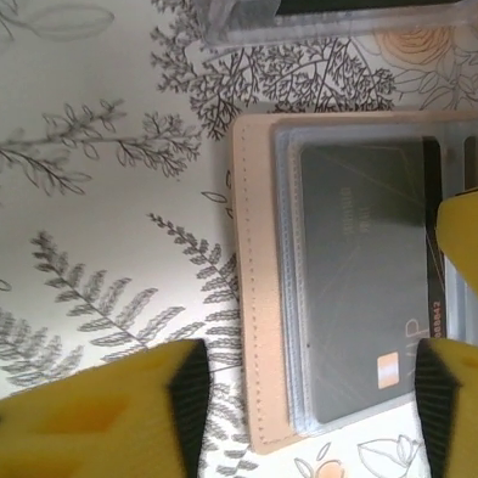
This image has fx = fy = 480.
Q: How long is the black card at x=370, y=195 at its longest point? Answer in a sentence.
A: I'd put the black card at x=370, y=195 at 3.4 inches.
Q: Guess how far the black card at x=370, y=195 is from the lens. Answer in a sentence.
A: The depth is 6.0 inches.
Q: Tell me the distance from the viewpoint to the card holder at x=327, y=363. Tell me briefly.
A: 5.8 inches or so.
